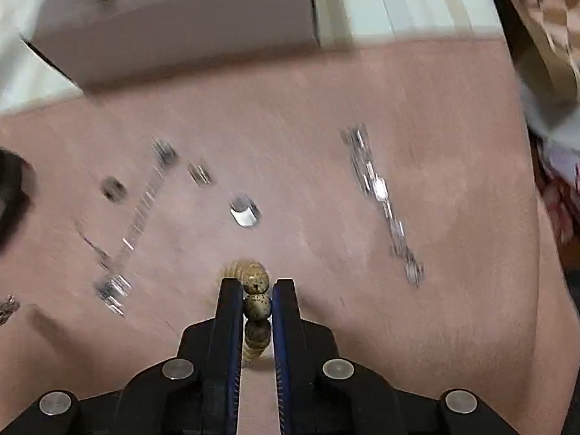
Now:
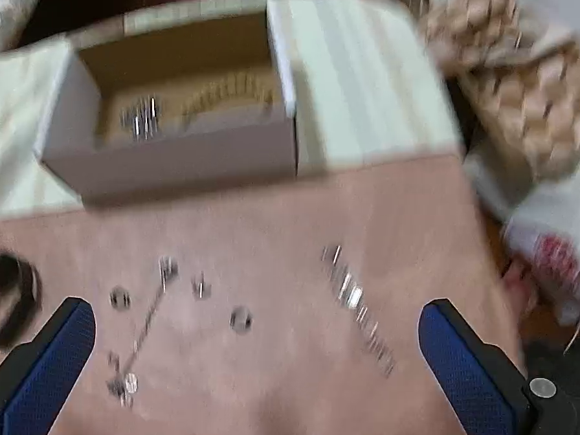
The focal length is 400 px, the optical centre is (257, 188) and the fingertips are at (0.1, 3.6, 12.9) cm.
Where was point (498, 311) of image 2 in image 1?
[543, 227]
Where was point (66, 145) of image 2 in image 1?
[56, 23]
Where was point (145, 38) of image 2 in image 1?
out of view
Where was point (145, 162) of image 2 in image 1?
[143, 32]
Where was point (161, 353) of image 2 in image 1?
[156, 251]
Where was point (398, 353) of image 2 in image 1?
[430, 260]
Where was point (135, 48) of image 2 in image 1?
out of view
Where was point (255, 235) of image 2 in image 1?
[266, 115]
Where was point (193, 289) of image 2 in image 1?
[193, 175]
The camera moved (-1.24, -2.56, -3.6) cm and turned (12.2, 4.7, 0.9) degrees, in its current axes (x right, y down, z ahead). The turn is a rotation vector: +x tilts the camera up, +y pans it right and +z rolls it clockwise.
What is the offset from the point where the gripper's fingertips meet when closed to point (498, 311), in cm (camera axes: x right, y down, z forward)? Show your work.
Match in image 1: (543, 227)
Lens distortion: too large to triangulate
Depth by eye ≈ 22.9 cm
Right of the camera ≈ 16.6 cm
Down from the camera ≈ 8.5 cm
Offset = (right, down, depth) - fingertips = (16.6, 8.5, 22.9) - (0.1, 3.6, 12.9) = (16.5, 4.9, 10.0) cm
Between the fingers? no
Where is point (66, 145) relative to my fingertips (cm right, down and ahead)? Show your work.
Match in image 1: (56, 23)
Lens distortion: too large to triangulate
Depth by eye ≈ 28.4 cm
Right of the camera ≈ -14.8 cm
Down from the camera ≈ -3.3 cm
Offset = (right, down, depth) - fingertips = (-14.8, -3.3, 28.4) - (0.1, 3.6, 12.9) = (-14.9, -6.9, 15.5) cm
Between the fingers? no
